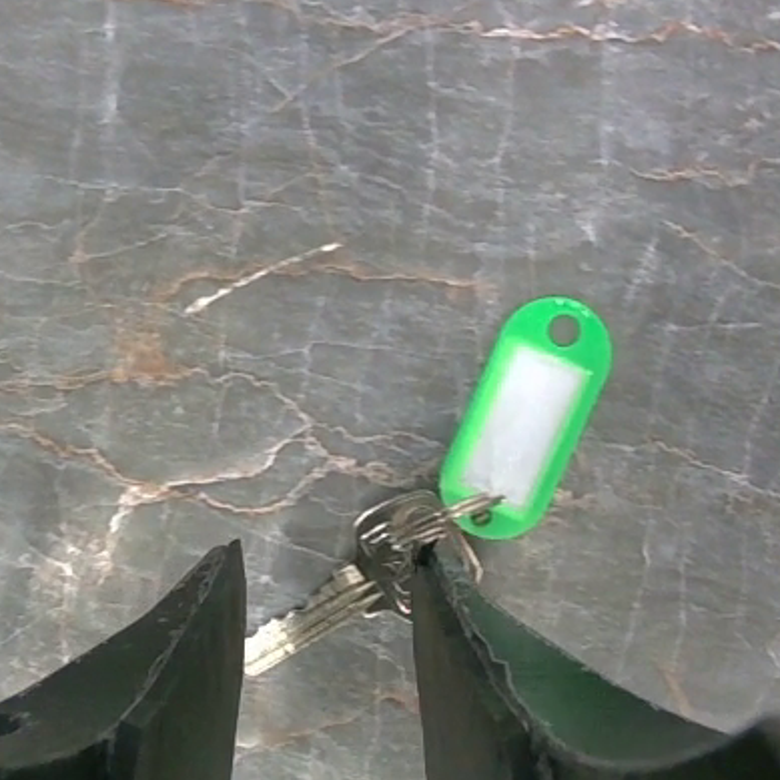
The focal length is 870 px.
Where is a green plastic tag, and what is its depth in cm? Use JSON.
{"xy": [550, 361], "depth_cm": 16.6}
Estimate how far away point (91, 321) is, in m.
0.173
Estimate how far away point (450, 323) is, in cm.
16.9
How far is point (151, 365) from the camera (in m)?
0.173
